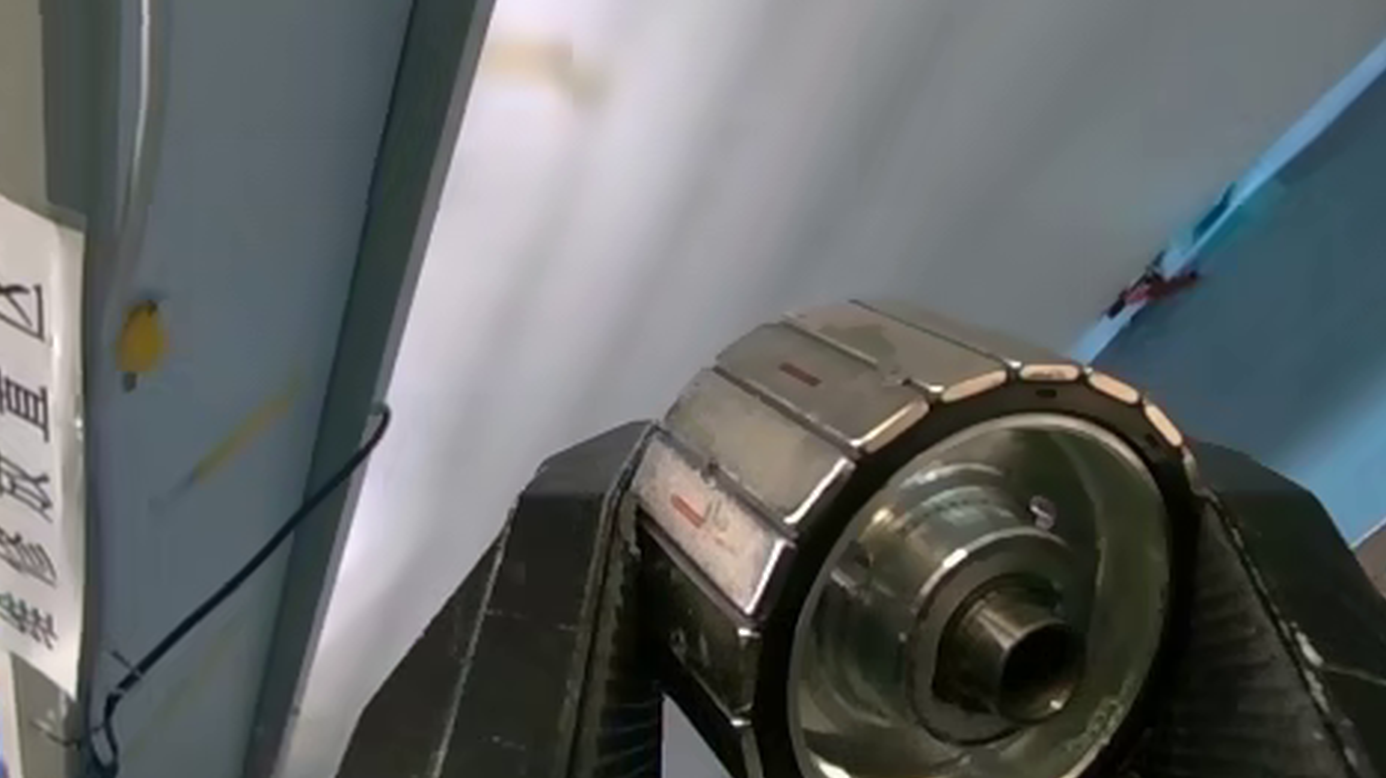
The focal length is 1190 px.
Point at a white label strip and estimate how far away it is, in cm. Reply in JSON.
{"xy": [1, 271], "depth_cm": 36.0}
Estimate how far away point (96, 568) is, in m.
0.478
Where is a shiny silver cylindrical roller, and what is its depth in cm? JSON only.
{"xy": [918, 524], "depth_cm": 7.3}
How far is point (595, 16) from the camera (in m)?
0.726
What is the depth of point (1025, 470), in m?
0.076
